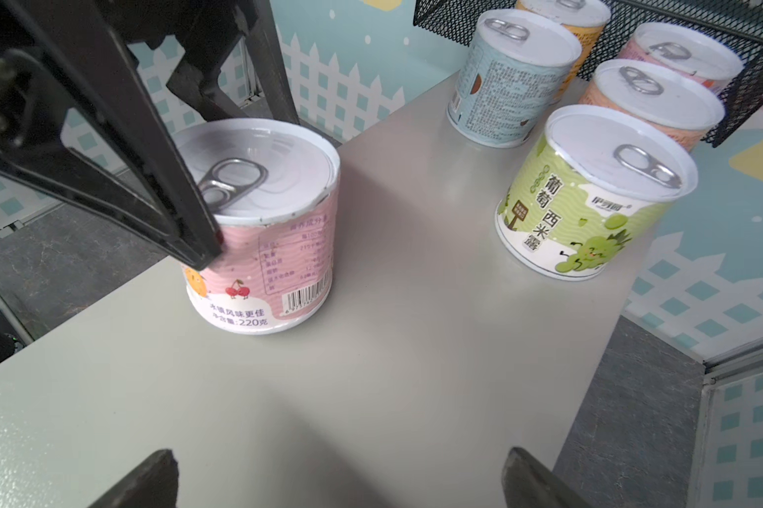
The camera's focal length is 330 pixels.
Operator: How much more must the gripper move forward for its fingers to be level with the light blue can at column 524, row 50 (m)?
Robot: 0.209 m forward.
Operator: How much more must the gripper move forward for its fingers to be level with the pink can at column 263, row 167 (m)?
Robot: 0.076 m forward.
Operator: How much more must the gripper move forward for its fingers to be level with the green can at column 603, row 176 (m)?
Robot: 0.106 m forward.
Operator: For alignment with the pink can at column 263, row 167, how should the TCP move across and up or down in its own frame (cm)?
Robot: To line the gripper up with the pink can at column 263, row 167 in its own frame, it should move 2.8 cm to the left and 6.7 cm up.
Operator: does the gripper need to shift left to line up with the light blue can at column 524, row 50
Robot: no
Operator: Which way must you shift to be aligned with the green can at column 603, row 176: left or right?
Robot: Right, as far as I can tell.
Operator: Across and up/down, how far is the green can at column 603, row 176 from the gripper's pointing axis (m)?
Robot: Go 0.133 m to the right and 0.058 m up.
